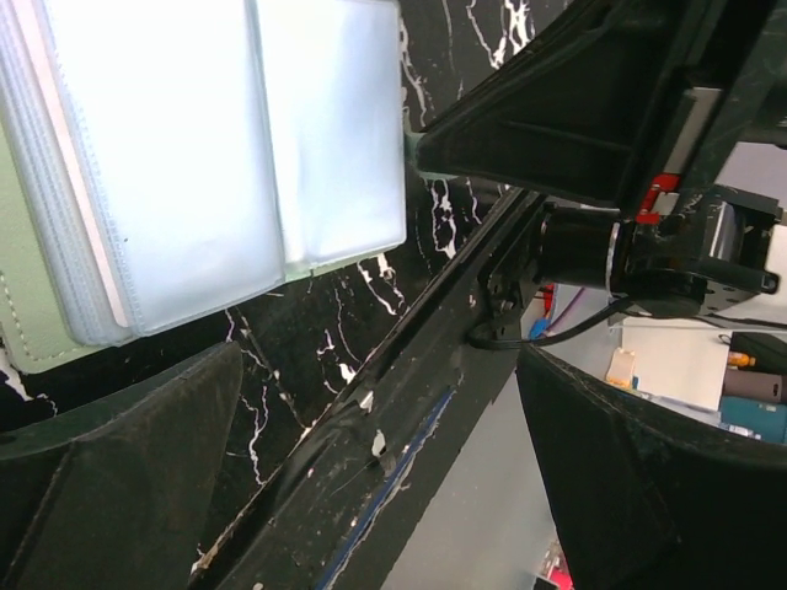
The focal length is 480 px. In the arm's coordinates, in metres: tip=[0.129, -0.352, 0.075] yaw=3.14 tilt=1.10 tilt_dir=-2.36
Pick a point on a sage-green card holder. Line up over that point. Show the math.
Sage-green card holder: at (39, 344)
Going straight down, the gripper lands at: (256, 329)
Gap right in the image: about -0.071 m
Gap up in the image: about 0.010 m (measured in the arm's xy plane; from this camera angle, the point appears below the landing spot)
Image right, in the arm's axes = (cos(yaw), sin(yaw)) = (cos(3.14), sin(3.14)) = (-1.000, 0.002)
Image up, in the arm's axes = (-sin(yaw), cos(yaw)) = (-0.002, -1.000)
Move = gap right * image right + gap up * image up = -0.071 * (-1.000, 0.002) + 0.010 * (-0.002, -1.000) = (0.071, -0.010) m
Target = tip + move = (0.129, -0.352) + (0.071, -0.010) = (0.200, -0.362) m
Distance to move = sqrt(0.071^2 + (-0.010)^2) = 0.072 m
Lined up before moving (within 0.02 m)? 0.072 >= 0.02, so no
